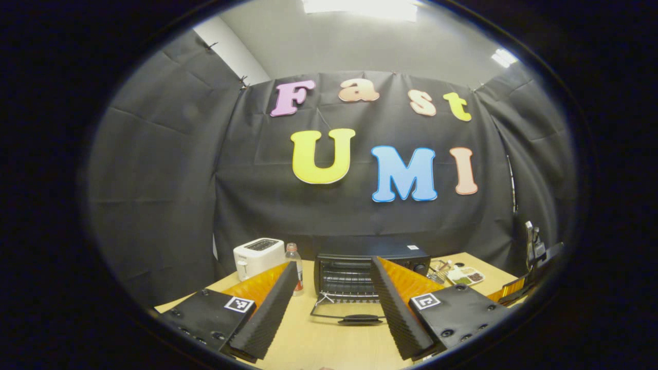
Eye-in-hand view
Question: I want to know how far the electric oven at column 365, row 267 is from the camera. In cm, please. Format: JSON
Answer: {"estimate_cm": 55}

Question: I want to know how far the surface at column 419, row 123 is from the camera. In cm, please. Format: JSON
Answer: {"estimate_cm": 79}

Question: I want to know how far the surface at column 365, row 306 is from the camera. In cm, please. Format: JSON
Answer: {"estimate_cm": 36}

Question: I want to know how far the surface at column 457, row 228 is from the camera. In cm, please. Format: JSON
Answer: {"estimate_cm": 67}

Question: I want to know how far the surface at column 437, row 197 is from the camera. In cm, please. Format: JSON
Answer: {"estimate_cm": 72}

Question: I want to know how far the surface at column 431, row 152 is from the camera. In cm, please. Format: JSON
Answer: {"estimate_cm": 75}

